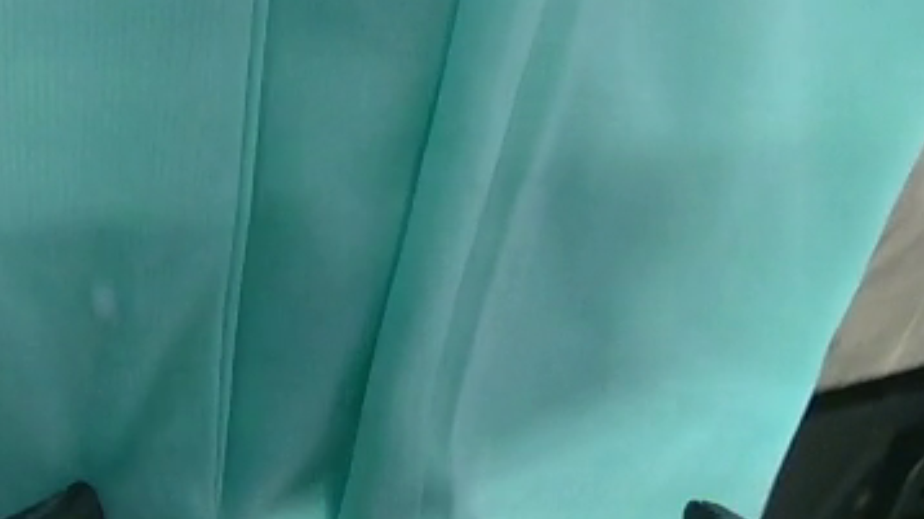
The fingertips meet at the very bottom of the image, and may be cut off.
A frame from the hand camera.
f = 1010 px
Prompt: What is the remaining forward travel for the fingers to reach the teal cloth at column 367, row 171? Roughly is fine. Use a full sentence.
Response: The forward offset of the teal cloth from the gripper's fingertips along the gripper's pointing direction is 0.03 m.

